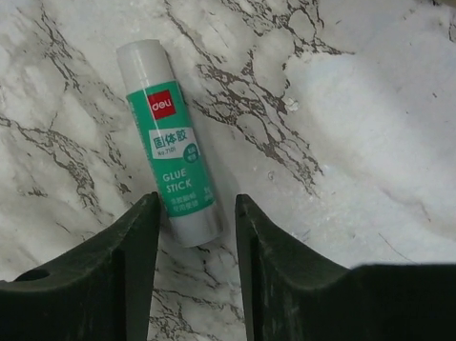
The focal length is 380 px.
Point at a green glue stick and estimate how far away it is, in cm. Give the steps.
Location: (155, 101)
Opposite edges: (136, 42), (204, 243)
Size in the image = √((204 - 136)² + (243 - 42)²) = 212 px
Real size ≈ 7.6 cm
Depth = focal length · real size / size in the image = 380 · 7.6 / 212 = 13.6 cm
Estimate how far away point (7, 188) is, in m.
0.15
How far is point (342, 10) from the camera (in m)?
0.14
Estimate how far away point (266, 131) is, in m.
0.15
